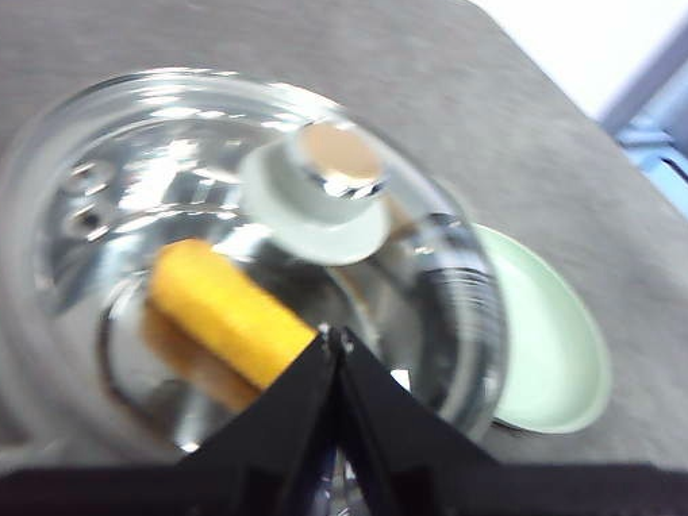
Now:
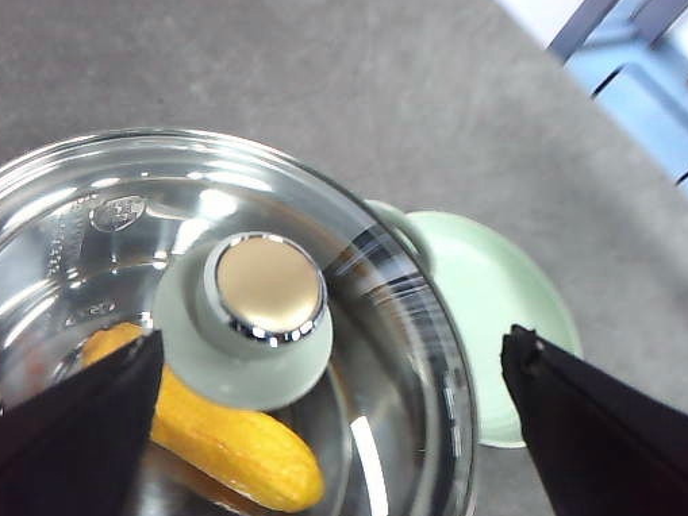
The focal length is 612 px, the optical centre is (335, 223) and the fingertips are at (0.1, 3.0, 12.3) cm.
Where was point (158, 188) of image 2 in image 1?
[245, 135]
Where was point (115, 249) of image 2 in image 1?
[196, 198]
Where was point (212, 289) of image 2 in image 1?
[294, 157]
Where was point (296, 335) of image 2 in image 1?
[357, 195]
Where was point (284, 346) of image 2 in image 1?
[347, 203]
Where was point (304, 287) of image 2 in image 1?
[367, 162]
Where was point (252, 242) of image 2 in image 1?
[327, 129]
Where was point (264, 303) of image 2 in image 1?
[335, 167]
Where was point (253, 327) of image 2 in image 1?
[325, 182]
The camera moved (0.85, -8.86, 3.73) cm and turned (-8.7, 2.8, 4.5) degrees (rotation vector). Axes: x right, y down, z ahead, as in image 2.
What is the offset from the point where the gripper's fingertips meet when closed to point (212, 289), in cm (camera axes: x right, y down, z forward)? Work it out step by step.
Same point in image 1: (294, 157)
Lens distortion: small
Corrected for the turn = (294, 157) rotated by (8.7, -2.8, -4.5) degrees = (253, 65)
Shift in y = 65 - 289 = -224 px
Pixels from centre = 65 - 223 = -158 px
Depth = (focal length * move down - pixels from centre * move ahead) / shift = (612 * (-8.86) - (-158) * 3.73) / (-224) = (-5422.32 - (-589.34)) / (-224) = -4832.98 / (-224) = 21.6 cm
Right of the camera = (x - centre x) * depth / focal length = (212 - 335) * 21.6 / 612 = -4.3 cm
Down from the camera = (y - centre y) * depth / focal length = (289 - 223) * 21.6 / 612 = 2.3 cm
Offset = (right, down, depth) - fingertips = (-4.3, 2.3, 21.6) - (0.1, 3.0, 12.3) = (-4.4, -0.7, 9.3) cm
If I closed now, would that point be between the fingertips? no
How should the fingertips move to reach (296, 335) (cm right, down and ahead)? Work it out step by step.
Same point in image 1: (357, 195)
Lens distortion: small
Corrected for the turn = (357, 195) rotated by (8.7, -2.8, -4.5) degrees = (321, 100)
Shift in y = 100 - 335 = -235 px
Pixels from centre = 100 - 223 = -123 px
Depth = (focal length * move down - pixels from centre * move ahead) / shift = (612 * (-8.86) - (-123) * 3.73) / (-235) = (-5422.32 - (-458.79)) / (-235) = -4963.53 / (-235) = 21.1 cm
Right of the camera = (x - centre x) * depth / focal length = (296 - 335) * 21.1 / 612 = -1.3 cm
Down from the camera = (y - centre y) * depth / focal length = (335 - 223) * 21.1 / 612 = 3.9 cm
Offset = (right, down, depth) - fingertips = (-1.3, 3.9, 21.1) - (0.1, 3.0, 12.3) = (-1.4, 0.9, 8.8) cm
If I closed now, would that point be between the fingertips? no
